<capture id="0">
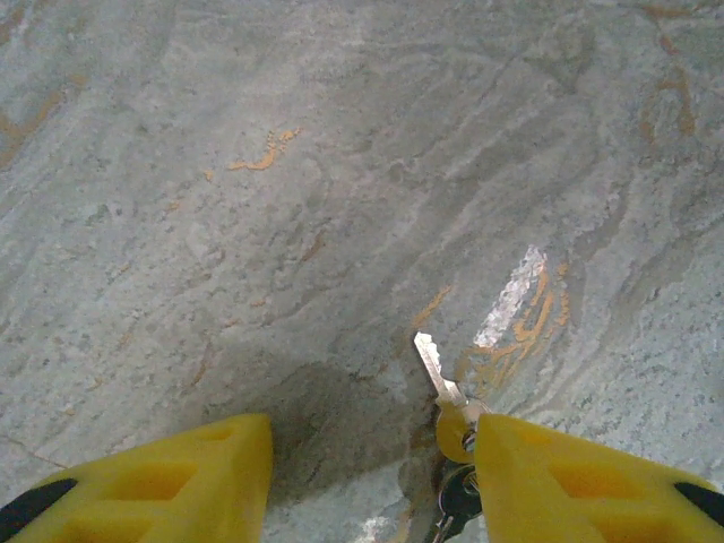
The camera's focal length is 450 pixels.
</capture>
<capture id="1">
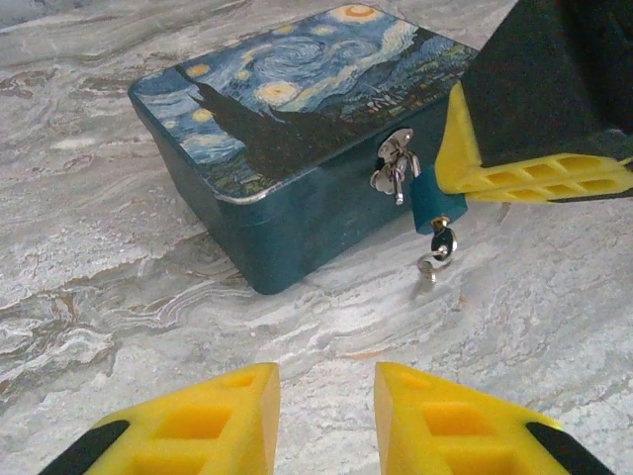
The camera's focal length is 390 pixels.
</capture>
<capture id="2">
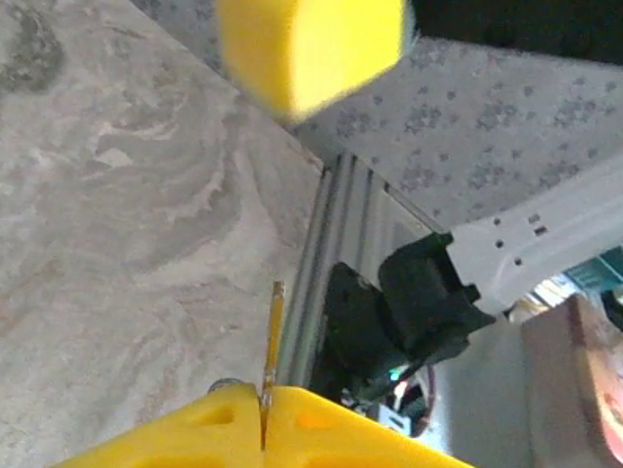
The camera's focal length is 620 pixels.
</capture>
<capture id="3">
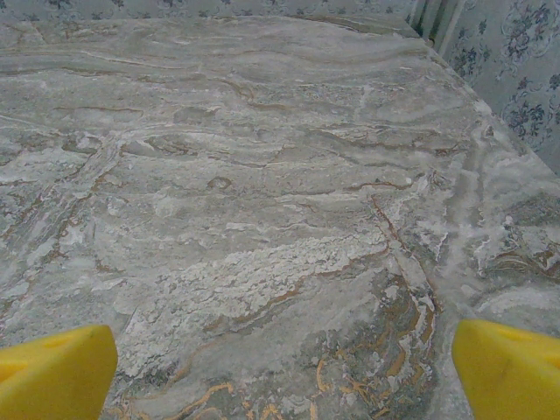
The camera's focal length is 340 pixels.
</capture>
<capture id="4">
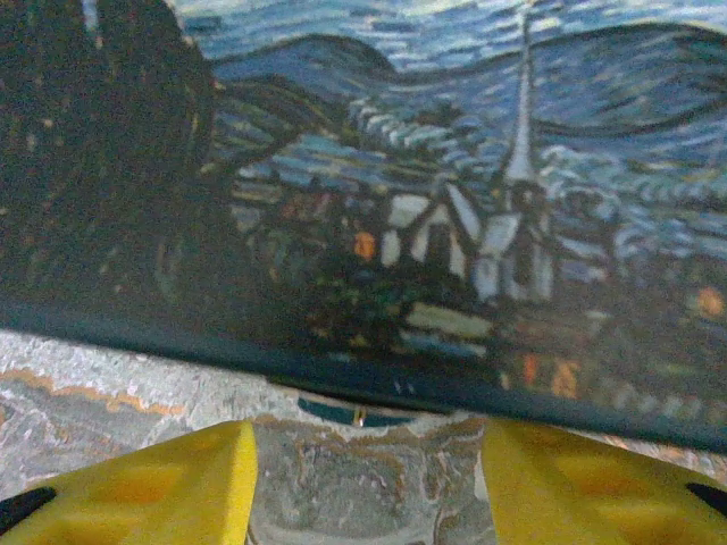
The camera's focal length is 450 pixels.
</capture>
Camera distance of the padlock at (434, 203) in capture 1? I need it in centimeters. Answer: 15.9 centimeters
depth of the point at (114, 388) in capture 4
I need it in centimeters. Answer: 11.6 centimeters
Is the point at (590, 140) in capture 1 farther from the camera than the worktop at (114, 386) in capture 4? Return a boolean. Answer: False
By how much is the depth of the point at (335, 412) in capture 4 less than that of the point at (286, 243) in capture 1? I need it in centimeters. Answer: 7.3 centimeters
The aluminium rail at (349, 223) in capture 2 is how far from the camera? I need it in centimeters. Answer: 71.6 centimeters
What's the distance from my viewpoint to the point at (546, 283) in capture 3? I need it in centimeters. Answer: 18.1 centimeters
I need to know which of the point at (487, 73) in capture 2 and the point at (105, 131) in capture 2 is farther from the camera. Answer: The point at (487, 73) in capture 2
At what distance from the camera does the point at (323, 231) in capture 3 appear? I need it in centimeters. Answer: 19.7 centimeters
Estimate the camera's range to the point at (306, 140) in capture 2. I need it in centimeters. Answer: 80.4 centimeters
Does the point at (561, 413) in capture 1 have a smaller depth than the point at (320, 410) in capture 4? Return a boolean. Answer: False
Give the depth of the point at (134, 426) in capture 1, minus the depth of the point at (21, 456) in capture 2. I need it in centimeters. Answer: -27.4 centimeters
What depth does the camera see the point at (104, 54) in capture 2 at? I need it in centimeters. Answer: 57.7 centimeters
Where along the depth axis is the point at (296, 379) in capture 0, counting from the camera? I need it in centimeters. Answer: 9.5 centimeters
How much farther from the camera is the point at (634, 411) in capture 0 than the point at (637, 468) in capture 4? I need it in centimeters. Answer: 3.4 centimeters
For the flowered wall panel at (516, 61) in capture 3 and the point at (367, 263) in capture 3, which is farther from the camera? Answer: The flowered wall panel at (516, 61) in capture 3
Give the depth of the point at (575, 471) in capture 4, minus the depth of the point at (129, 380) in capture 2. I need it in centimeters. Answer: -33.9 centimeters
